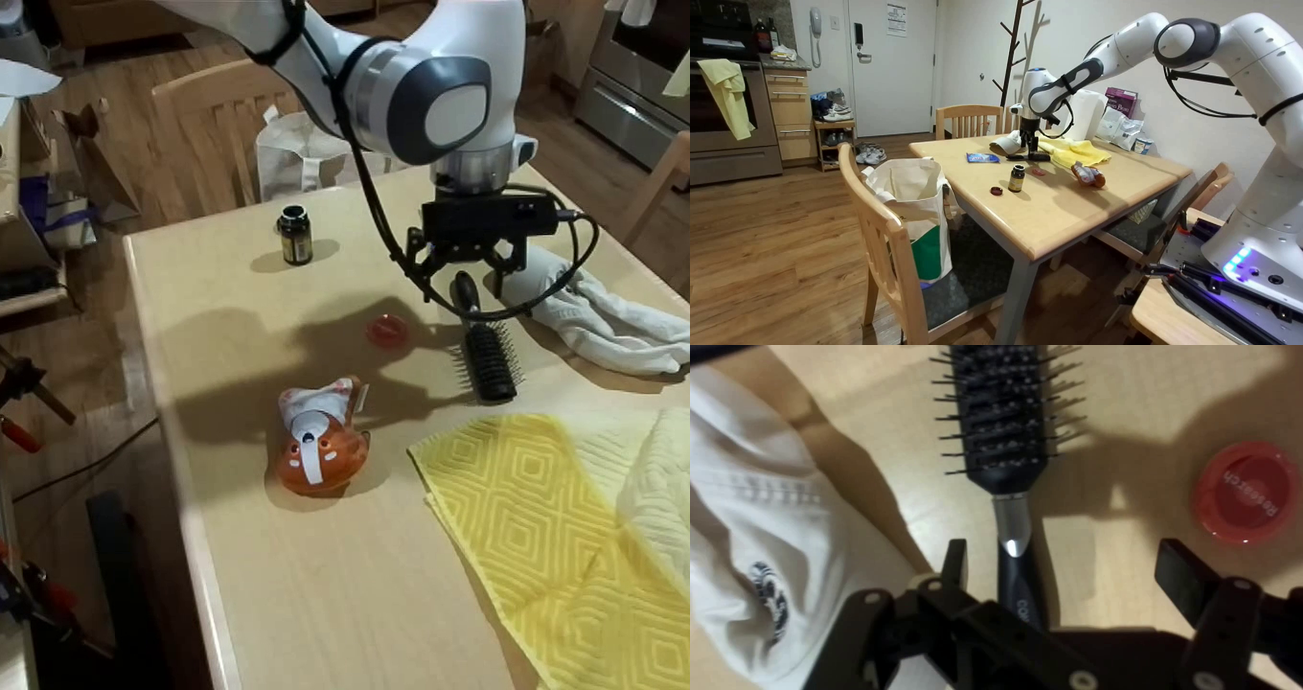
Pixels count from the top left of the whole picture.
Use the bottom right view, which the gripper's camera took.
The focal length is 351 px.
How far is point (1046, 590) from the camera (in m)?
0.21
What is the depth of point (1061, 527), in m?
0.20
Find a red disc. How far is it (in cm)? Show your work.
Position in the image: (1245, 491)
Opposite edges: (1218, 537), (1276, 448)
Size in the image = √((1276 - 1218)² + (537 - 448)²) = 106 px
Actual size ≈ 5.3 cm
Depth = focal length × actual size / size in the image = 351 × 5.3 / 106 = 17.6 cm
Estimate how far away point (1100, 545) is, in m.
0.20
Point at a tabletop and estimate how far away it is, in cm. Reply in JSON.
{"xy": [890, 430], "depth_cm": 20.0}
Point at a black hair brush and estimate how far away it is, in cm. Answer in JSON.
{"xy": [1003, 427], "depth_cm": 17.1}
